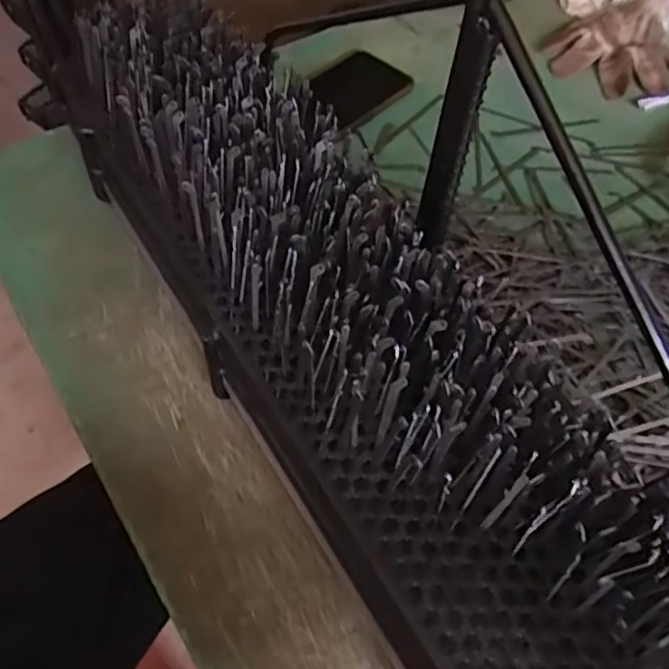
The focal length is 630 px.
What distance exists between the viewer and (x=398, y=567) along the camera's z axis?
288 mm

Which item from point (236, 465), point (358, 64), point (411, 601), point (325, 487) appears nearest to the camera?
point (411, 601)

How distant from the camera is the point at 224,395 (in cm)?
41.6

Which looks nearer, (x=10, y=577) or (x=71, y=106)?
(x=10, y=577)

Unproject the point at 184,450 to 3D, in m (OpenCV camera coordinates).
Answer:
(-0.097, 0.074, 0.410)

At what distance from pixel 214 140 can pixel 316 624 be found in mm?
294

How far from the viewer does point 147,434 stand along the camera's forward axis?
413 mm

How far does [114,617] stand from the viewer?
44.1 cm

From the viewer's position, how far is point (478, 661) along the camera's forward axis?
273 mm

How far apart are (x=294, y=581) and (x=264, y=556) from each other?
22 millimetres

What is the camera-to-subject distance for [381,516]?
30.5 cm

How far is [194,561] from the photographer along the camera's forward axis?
367 millimetres

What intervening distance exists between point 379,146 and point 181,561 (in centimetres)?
39.5

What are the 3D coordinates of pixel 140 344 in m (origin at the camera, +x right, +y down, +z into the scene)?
(-0.138, 0.007, 0.449)

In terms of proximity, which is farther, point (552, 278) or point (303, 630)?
point (552, 278)

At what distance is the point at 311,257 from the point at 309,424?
0.291 feet

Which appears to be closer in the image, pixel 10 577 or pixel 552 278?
pixel 10 577

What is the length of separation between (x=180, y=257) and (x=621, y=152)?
1.419 feet

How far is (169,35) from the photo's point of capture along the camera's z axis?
17.25 inches

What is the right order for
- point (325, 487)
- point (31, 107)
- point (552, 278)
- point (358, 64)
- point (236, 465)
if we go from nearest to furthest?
point (325, 487)
point (236, 465)
point (552, 278)
point (358, 64)
point (31, 107)

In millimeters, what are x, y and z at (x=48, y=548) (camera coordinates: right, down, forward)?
(-202, 151, 448)

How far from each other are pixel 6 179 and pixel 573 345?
1.619 ft

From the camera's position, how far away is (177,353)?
1.465 ft
